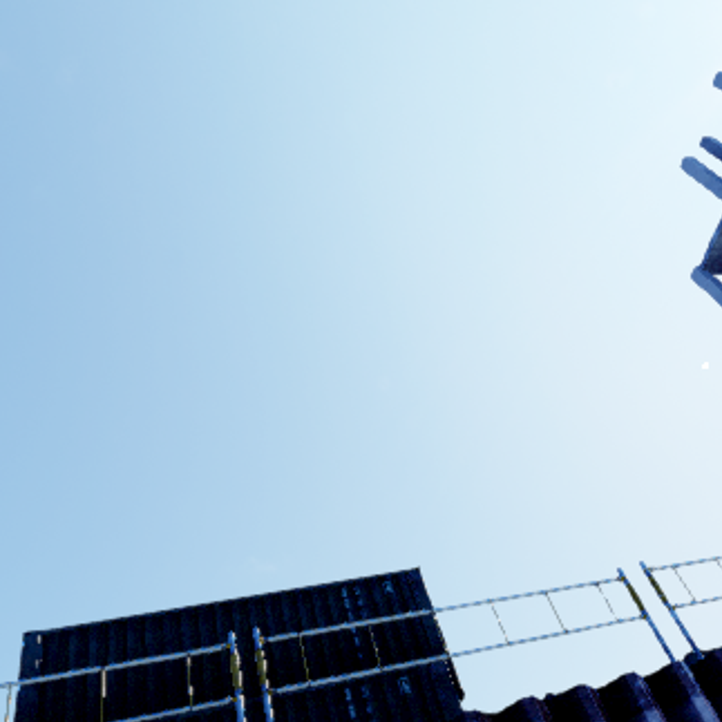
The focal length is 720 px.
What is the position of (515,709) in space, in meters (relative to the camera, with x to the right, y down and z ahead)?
(1.24, 2.81, 5.36)

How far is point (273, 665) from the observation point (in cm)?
1104

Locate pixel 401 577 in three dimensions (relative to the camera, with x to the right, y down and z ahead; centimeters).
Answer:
(78, 389, 1249)

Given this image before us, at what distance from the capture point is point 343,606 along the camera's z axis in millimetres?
11980

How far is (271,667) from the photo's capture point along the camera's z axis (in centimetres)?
1103

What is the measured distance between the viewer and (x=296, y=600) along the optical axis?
1204 centimetres

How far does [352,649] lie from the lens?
1133 cm

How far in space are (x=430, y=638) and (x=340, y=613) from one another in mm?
1556

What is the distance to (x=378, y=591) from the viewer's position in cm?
1227

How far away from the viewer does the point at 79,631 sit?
11468 millimetres

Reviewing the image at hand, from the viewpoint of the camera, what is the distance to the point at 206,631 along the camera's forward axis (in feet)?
37.7

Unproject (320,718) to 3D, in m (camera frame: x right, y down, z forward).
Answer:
(-0.47, 4.59, 8.97)

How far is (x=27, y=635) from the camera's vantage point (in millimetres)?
11336
